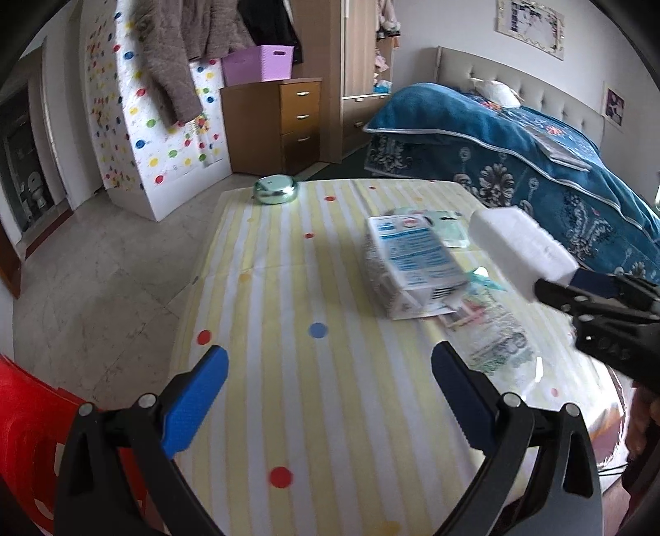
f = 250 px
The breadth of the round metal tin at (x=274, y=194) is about 6.4 centimetres.
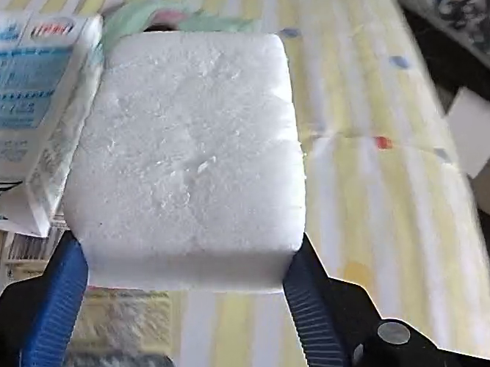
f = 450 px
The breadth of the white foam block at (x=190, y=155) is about 6.5 centimetres.
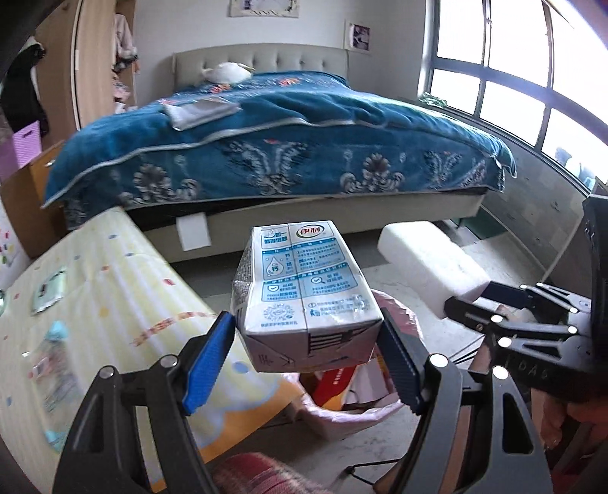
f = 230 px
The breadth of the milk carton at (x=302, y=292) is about 7.7 centimetres.
